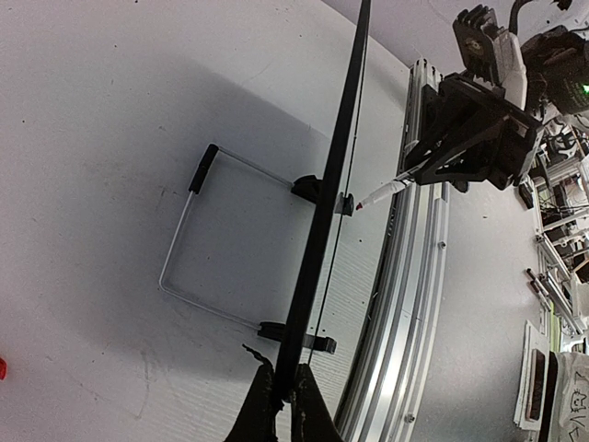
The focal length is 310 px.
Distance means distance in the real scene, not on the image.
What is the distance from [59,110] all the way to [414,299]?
46.0cm

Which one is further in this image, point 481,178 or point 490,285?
point 490,285

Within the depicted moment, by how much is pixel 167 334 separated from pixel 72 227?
0.399ft

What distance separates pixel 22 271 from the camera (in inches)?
7.50

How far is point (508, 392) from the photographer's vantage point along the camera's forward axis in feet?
1.327

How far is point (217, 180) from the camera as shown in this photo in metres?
0.307

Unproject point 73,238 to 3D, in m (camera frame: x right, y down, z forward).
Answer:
(-0.180, 0.019, 0.222)

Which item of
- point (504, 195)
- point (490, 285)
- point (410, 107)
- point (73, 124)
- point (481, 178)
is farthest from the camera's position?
point (504, 195)

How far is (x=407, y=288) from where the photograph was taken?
363mm

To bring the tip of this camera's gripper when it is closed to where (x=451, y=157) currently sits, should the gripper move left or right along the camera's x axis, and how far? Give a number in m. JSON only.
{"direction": "right", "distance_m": 0.120}

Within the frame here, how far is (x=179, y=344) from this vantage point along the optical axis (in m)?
0.235

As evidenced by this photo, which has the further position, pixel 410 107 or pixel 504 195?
pixel 504 195

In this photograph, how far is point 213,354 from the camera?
0.245 m

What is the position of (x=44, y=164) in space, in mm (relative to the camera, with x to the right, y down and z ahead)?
(-223, -47, 227)

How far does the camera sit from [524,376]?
438mm

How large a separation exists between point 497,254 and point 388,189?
0.461m

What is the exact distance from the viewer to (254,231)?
306 millimetres

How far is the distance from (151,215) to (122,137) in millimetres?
86

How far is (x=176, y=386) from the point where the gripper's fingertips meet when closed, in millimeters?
179

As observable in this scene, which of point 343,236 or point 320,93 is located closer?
point 343,236

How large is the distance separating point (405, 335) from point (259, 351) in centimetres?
18.0

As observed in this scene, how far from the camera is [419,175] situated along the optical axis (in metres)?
0.212

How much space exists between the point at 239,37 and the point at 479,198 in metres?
0.527

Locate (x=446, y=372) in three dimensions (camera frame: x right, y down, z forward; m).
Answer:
(0.216, 0.212, 0.350)

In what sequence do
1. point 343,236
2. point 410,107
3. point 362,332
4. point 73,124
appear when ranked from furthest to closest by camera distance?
point 410,107 → point 343,236 → point 362,332 → point 73,124

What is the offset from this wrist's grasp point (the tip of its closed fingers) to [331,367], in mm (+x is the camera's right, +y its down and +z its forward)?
(45, 103, 197)

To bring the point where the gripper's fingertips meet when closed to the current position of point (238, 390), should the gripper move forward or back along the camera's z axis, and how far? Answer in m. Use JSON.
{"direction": "forward", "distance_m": 0.148}
